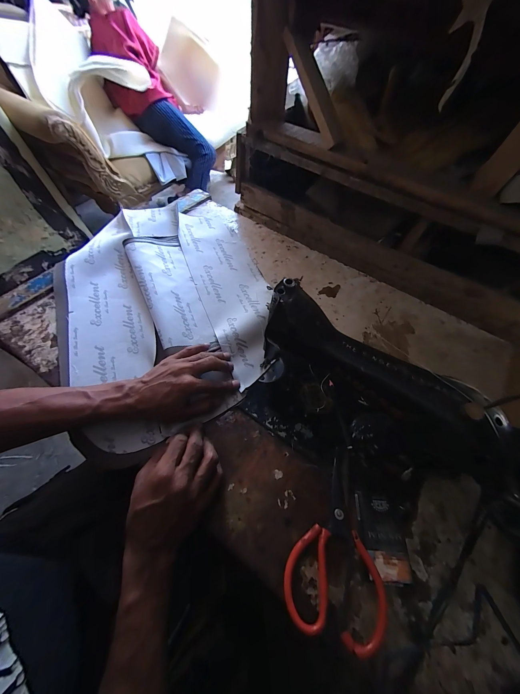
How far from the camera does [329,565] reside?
1.020 ft

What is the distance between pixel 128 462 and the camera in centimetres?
35.8

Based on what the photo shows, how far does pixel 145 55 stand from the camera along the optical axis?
141.3cm

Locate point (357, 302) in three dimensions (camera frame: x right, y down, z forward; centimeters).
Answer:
(21.0, -9.6, 54.5)

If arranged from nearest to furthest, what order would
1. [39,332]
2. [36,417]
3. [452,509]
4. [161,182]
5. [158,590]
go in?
1. [158,590]
2. [36,417]
3. [452,509]
4. [39,332]
5. [161,182]

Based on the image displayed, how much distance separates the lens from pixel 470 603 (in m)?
0.298

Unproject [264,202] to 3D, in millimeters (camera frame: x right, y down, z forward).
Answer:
(13, -403, 705)

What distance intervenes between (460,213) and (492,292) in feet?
0.628

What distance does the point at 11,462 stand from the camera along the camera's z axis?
974 millimetres

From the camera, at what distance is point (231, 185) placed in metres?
2.259

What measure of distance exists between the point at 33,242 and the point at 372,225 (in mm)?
1573

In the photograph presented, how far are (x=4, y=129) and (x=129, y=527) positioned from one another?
64.05 inches

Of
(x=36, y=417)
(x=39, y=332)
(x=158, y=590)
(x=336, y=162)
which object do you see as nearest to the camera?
(x=158, y=590)

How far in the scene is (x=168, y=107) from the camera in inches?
57.61

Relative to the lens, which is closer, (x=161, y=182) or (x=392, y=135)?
(x=392, y=135)

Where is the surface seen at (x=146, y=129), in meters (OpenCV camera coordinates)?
(-0.675, -1.292, 1.500)

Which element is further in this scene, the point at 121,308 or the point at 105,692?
the point at 121,308

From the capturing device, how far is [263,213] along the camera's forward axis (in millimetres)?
730

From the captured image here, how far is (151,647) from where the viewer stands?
0.253 metres

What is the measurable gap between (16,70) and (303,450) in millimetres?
2006

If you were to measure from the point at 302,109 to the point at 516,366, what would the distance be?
2.521 feet

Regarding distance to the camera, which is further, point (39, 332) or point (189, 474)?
point (39, 332)

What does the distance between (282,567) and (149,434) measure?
0.245 m
